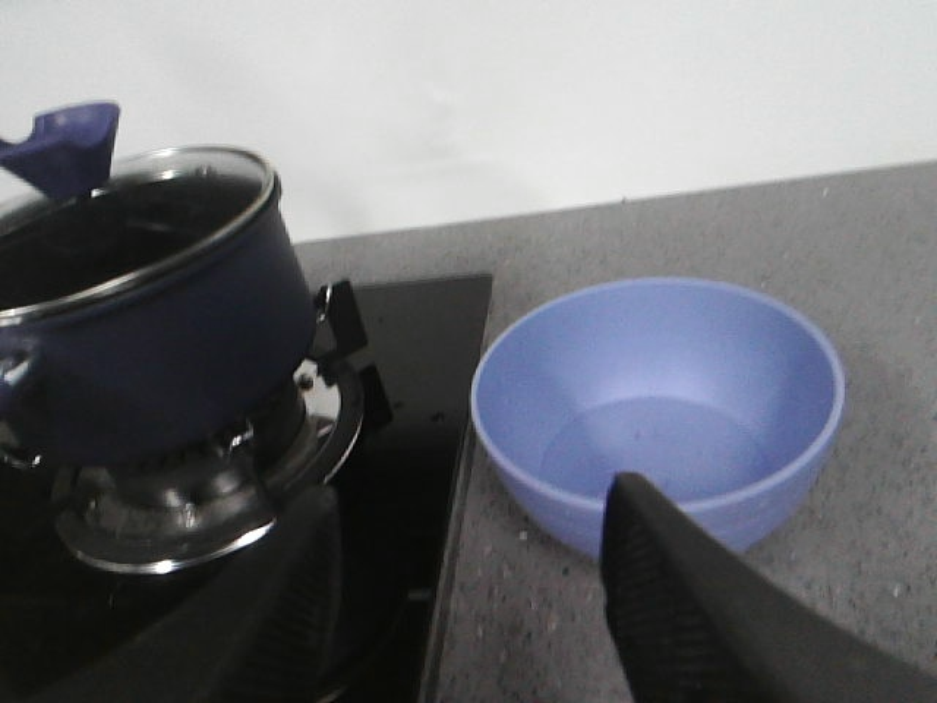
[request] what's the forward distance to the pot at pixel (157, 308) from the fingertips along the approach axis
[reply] 183 millimetres
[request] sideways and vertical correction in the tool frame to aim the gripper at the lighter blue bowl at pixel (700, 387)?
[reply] Right by 118 millimetres, then down by 82 millimetres
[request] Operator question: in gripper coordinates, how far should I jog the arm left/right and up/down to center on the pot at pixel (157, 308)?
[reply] Left by 127 millimetres, then down by 22 millimetres
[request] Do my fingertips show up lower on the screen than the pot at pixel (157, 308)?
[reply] Yes
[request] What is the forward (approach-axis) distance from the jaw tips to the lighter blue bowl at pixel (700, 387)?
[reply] 233 millimetres
